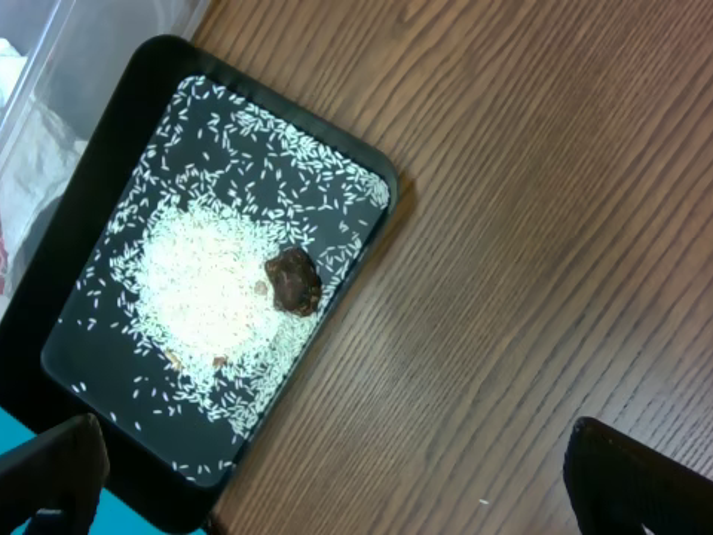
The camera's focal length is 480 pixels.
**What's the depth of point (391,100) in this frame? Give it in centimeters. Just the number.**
30.6

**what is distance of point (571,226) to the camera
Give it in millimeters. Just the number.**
294

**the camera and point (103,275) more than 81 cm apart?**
no

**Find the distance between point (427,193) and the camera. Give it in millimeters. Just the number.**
306

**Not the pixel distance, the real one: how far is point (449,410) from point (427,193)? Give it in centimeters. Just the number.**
13.8

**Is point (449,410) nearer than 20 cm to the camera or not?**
no

